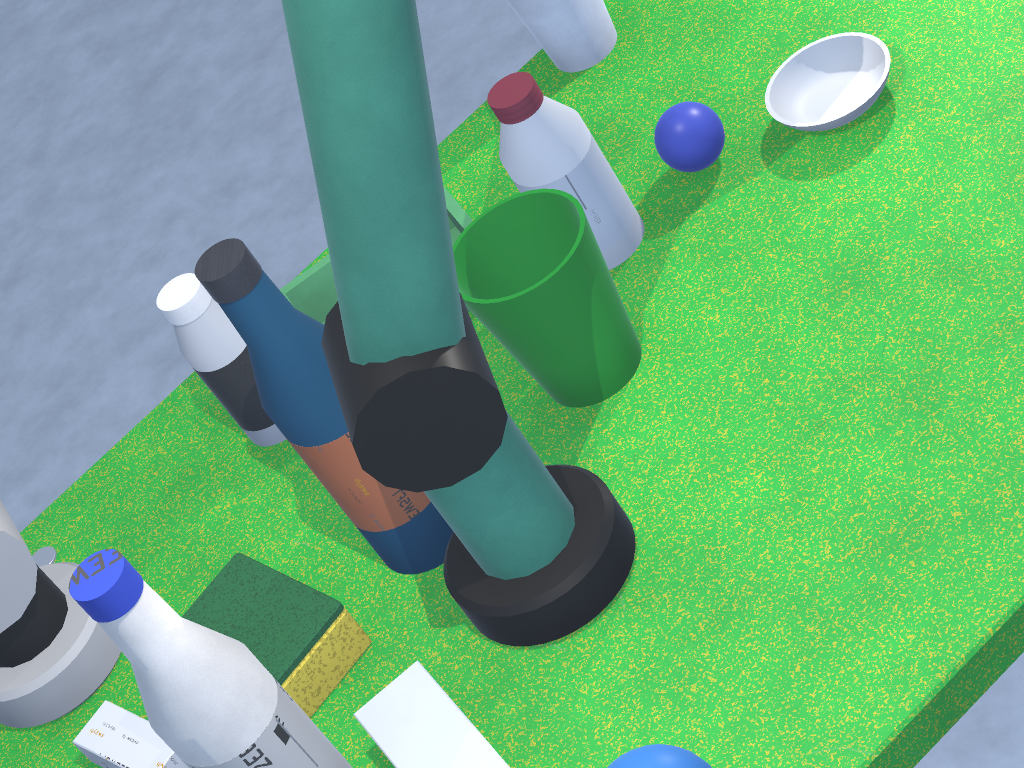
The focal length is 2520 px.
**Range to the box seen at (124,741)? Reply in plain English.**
The box seen at (124,741) appears at a camera distance of 4.6 ft.

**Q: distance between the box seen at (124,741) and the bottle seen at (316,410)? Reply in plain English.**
Taking depth into account, the box seen at (124,741) and the bottle seen at (316,410) are 0.8 ft apart.

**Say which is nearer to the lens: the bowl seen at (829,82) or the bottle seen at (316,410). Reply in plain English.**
Between the bowl seen at (829,82) and the bottle seen at (316,410), the one closer to the camera is the bottle.

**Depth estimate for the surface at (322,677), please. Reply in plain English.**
The surface at (322,677) appears at a camera distance of 4.5 ft.

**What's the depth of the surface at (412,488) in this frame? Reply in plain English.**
The z-distance from the camera to the surface at (412,488) is 4.1 ft.

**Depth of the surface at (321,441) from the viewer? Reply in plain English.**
The estimated depth of the surface at (321,441) from the camera is 4.4 ft.

